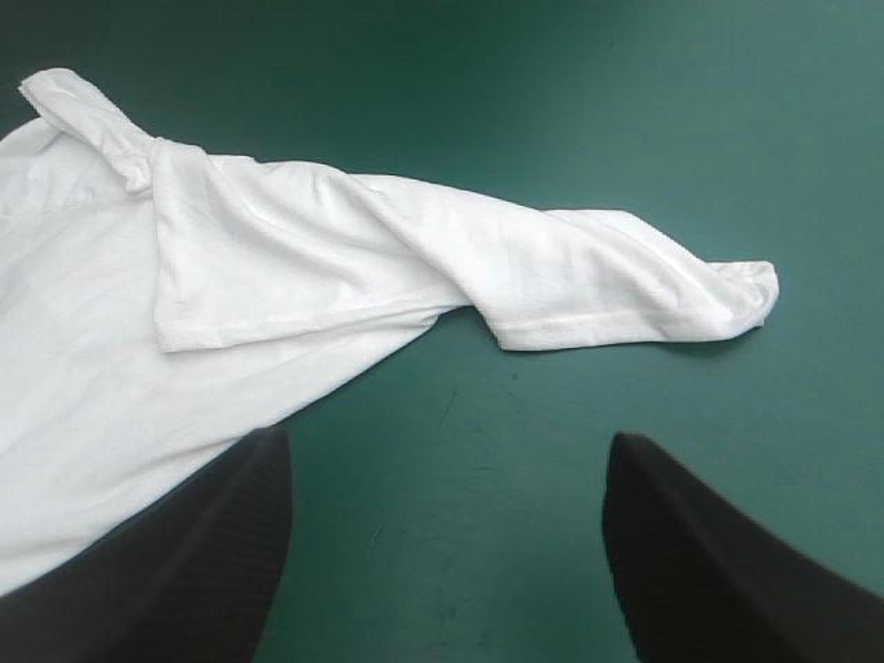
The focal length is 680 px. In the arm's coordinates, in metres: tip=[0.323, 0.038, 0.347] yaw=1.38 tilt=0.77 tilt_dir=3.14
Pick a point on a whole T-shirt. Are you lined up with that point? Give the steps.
Whole T-shirt: at (191, 293)
Going straight down, the gripper lands at: (526, 550)
Error right in the image ≈ -0.211 m
Error up in the image ≈ 0.155 m
Image right, in the arm's axes = (cos(yaw), sin(yaw)) = (cos(1.38), sin(1.38)) = (0.190, 0.982)
Image up, in the arm's axes = (-sin(yaw), cos(yaw)) = (-0.982, 0.190)
Move = error right × image right + error up × image up = -0.211 × (0.190, 0.982) + 0.155 × (-0.982, 0.190) = (-0.192, -0.178) m
Target = tip + move = (0.323, 0.038) + (-0.192, -0.178) = (0.131, -0.140) m
Length of the move = √((-0.192)² + (-0.178)²) = 0.262 m
Lined up (within 0.02 m)? 0.262 ≥ 0.02, so no
